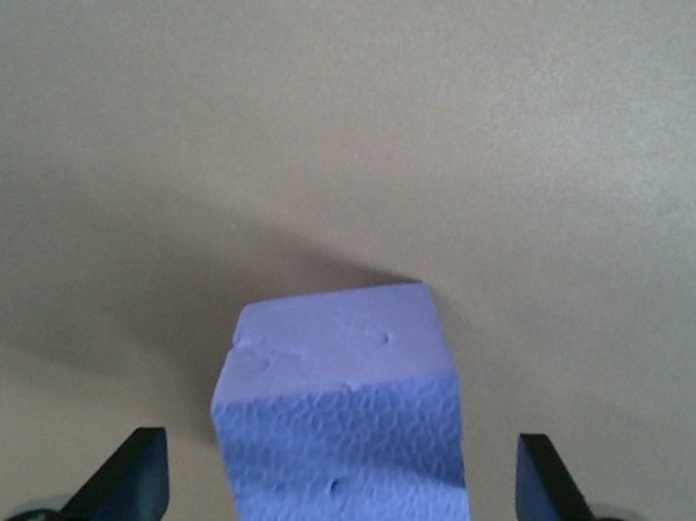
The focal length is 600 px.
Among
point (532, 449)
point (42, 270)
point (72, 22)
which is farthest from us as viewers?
point (42, 270)

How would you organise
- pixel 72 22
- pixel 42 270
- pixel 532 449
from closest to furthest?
1. pixel 532 449
2. pixel 72 22
3. pixel 42 270

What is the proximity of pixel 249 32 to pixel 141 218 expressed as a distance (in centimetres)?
6.4

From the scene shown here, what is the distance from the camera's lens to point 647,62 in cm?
16.9

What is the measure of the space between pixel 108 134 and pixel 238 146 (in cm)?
3.8

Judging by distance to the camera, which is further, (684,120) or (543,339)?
(543,339)

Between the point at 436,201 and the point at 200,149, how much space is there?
0.07 metres

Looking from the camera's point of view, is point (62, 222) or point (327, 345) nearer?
point (327, 345)

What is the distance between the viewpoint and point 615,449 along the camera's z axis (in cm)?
21.5

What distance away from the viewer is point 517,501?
14.9 cm

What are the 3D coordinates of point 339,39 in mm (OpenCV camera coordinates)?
(-2, -63, 167)

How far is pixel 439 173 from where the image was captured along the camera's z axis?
7.09 inches

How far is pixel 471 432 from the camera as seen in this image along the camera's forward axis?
0.21 metres

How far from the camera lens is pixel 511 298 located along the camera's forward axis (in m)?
0.19

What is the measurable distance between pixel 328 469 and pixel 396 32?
0.12 m

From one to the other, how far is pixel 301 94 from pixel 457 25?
49 millimetres

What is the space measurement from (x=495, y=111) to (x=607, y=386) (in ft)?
0.35

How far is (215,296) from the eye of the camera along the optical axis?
0.632ft

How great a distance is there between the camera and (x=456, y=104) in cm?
17.3

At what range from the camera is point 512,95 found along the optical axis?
0.17 meters

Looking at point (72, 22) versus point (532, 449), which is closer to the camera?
point (532, 449)

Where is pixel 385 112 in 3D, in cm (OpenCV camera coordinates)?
(1.1, -4.4, 17.4)

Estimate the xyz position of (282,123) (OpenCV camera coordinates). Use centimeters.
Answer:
(-1.9, -4.0, 17.5)
